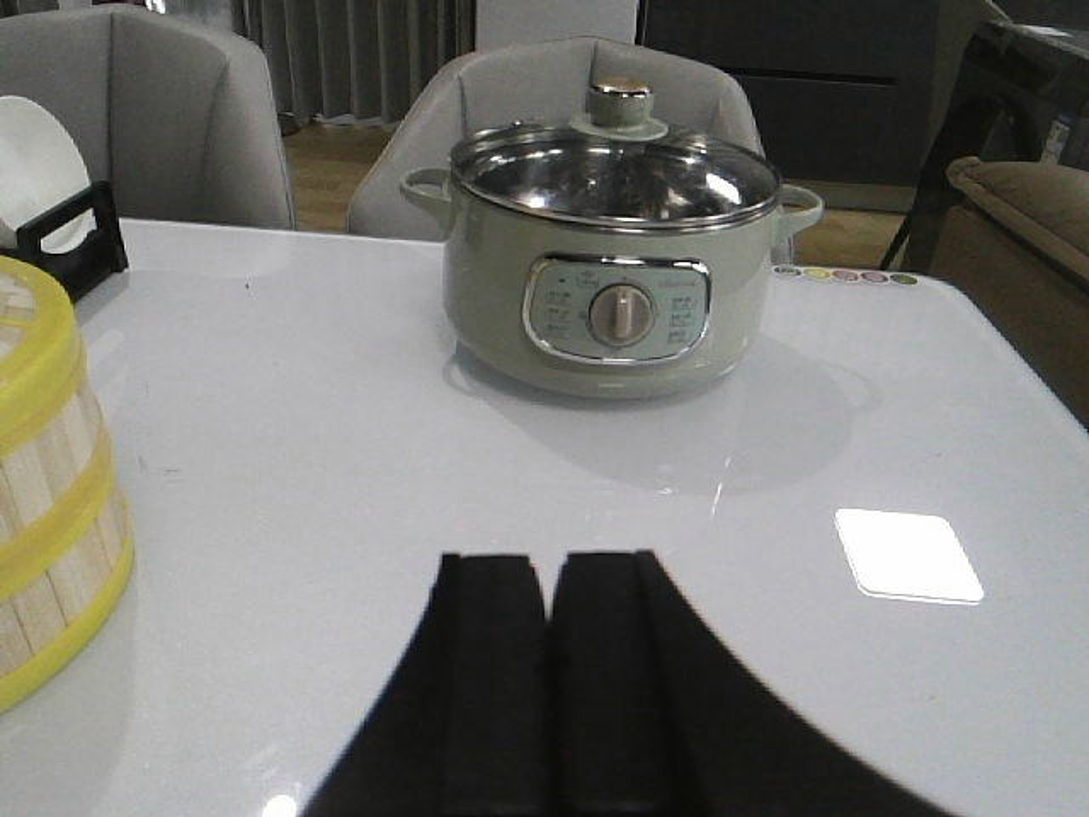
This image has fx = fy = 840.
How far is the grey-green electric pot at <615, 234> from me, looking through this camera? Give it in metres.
0.506 metres
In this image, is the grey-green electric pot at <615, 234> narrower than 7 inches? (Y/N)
N
